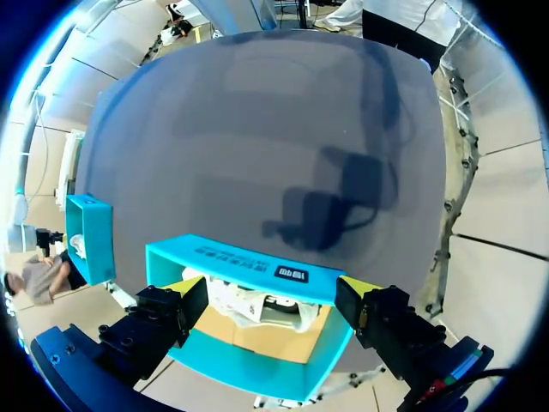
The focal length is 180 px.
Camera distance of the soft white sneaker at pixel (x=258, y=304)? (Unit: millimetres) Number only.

264

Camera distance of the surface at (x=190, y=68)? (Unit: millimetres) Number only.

404

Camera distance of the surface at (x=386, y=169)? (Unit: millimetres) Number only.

319

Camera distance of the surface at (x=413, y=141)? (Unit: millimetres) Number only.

301

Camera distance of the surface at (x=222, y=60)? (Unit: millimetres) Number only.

382

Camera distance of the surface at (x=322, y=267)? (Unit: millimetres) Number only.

348

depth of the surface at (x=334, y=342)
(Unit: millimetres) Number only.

247

